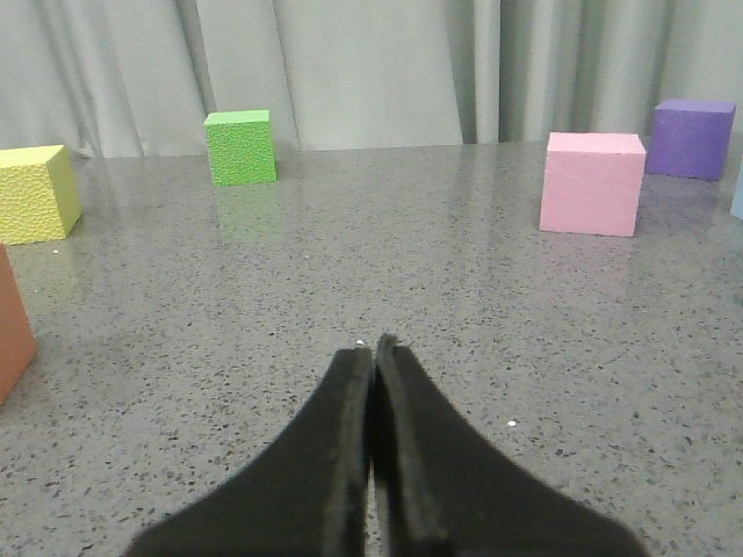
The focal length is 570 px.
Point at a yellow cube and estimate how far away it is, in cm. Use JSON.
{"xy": [40, 202], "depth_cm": 42.8}
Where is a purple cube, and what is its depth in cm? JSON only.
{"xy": [690, 139], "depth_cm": 50.9}
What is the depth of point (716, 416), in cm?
22.9
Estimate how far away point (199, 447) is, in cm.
22.6
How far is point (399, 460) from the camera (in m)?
0.079
